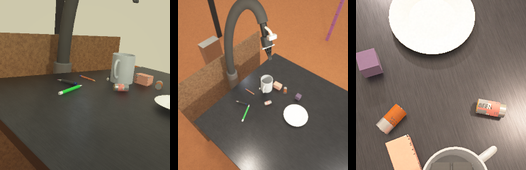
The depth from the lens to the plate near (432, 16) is 530 mm.
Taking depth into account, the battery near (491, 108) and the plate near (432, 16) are 224 mm apart.
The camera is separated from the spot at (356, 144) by 447 mm.
